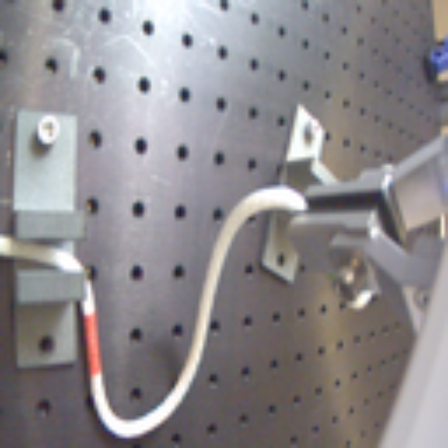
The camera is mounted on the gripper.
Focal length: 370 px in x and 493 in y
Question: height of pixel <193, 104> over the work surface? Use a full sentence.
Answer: Measured up from the work surface, pixel <193, 104> is at 0.0 inches.

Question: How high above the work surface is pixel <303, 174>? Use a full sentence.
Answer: Relative to the work surface, the height of pixel <303, 174> is 0.7 inches.

